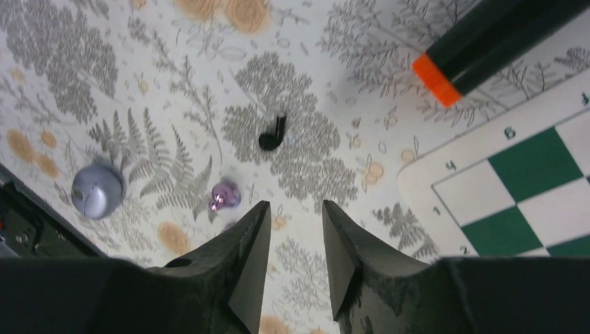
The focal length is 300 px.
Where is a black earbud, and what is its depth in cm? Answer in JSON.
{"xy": [269, 139], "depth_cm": 23.2}
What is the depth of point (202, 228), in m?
0.30
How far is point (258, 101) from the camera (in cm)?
22.5
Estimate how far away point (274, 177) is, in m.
0.25
